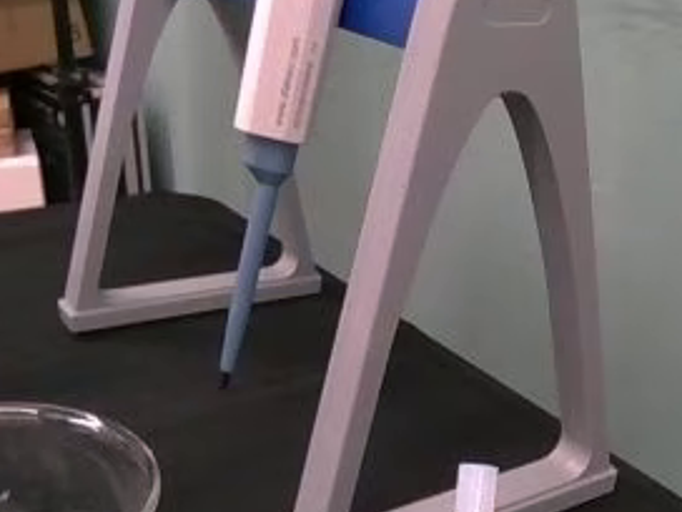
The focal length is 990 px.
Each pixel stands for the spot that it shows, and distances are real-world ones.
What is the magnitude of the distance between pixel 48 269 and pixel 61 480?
44.0 cm

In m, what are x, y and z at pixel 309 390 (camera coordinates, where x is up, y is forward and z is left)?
(-0.074, 0.545, 0.016)

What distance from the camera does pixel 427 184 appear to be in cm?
34.6

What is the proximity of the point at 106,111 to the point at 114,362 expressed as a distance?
0.140m

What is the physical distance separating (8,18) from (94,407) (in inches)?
55.84

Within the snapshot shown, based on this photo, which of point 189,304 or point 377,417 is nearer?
point 377,417

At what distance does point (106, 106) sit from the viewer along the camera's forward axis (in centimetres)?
58.1

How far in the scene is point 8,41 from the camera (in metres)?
1.813

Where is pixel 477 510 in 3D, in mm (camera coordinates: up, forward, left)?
(-43, 162, -23)

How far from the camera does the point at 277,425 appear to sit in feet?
1.673

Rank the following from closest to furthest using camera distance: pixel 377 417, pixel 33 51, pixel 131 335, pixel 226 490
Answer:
pixel 226 490, pixel 377 417, pixel 131 335, pixel 33 51

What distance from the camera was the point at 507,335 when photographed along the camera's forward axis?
975mm

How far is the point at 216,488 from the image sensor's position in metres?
0.456

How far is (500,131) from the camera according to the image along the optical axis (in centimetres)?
93.2

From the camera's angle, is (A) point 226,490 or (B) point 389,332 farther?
(A) point 226,490

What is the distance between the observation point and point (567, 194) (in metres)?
0.380

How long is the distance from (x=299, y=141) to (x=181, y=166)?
4.594 ft

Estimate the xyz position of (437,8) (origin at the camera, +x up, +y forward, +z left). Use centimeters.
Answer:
(8.0, 33.1, -3.2)

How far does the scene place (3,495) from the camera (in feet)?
0.924

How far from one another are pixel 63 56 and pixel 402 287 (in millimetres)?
890

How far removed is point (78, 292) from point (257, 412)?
0.147 meters

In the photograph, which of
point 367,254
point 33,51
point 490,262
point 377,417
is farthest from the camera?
point 33,51

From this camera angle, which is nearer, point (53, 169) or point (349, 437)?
point (349, 437)
